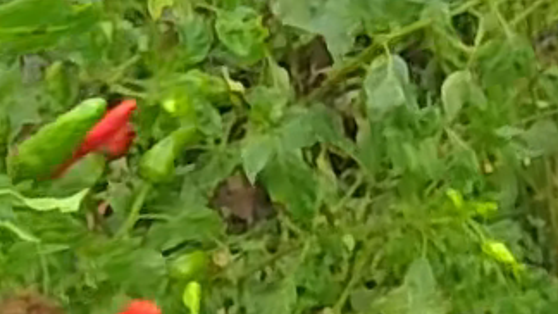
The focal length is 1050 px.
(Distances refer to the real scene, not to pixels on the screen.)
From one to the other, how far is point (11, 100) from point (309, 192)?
0.432ft

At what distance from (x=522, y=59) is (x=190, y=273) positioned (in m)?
0.187

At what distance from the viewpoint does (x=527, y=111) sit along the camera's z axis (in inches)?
24.28

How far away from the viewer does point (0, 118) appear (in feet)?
1.376

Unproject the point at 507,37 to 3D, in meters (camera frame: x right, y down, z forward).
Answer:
(0.080, -0.042, 0.363)

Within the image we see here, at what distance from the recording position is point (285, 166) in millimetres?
453

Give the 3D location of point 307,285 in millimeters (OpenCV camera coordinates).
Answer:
(15, 67, 556)

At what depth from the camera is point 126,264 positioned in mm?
396

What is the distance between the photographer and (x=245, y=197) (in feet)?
1.581

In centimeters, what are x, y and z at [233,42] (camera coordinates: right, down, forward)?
(-1.6, -4.0, 36.7)

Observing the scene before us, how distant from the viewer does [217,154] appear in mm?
465

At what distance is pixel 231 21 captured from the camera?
14.45 inches

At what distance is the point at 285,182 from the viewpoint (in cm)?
45.6

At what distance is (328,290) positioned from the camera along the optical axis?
555 mm
